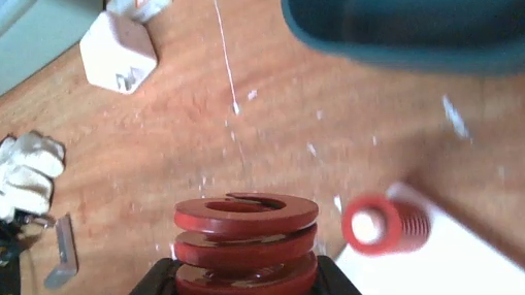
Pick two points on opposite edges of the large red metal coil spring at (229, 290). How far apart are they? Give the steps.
Actual span ≈ 2.7 cm
Endpoints: (177, 290), (310, 290)
Apparent span = 310 − 177 = 133 px
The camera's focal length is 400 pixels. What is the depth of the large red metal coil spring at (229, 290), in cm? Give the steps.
Distance = focal length × actual span ÷ apparent span = 400 × 2.7 ÷ 133 = 8.1 cm
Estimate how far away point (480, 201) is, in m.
0.22
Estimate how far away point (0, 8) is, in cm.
44.2
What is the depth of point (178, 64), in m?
0.41
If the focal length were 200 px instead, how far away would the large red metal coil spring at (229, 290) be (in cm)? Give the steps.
Distance = focal length × actual span ÷ apparent span = 200 × 2.7 ÷ 133 = 4.1 cm
